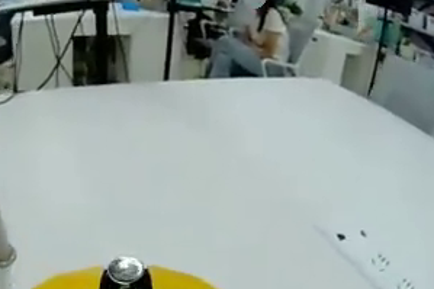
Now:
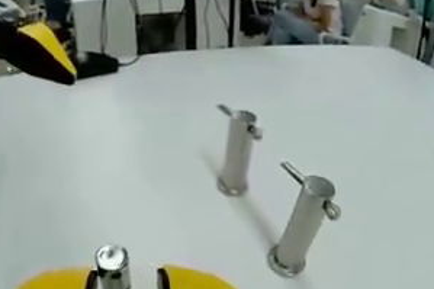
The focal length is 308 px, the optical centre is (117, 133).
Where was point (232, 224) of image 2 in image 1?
out of view
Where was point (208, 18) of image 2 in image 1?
[142, 42]
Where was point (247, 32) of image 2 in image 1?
[197, 55]
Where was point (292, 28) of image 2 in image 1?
[235, 53]
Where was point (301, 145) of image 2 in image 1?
[111, 213]
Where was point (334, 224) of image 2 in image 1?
out of view
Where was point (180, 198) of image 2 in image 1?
out of view
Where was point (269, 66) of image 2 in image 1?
[147, 106]
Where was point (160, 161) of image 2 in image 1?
out of view
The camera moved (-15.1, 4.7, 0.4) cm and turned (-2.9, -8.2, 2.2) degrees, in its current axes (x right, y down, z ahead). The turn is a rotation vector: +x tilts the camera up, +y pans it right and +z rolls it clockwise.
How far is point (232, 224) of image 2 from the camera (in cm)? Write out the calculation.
Match in image 1: out of view, so can't triangulate
Depth ≈ 20.0 cm
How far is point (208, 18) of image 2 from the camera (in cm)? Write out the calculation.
Match in image 1: (142, 42)
Lens distortion: too large to triangulate
Depth ≈ 185.6 cm
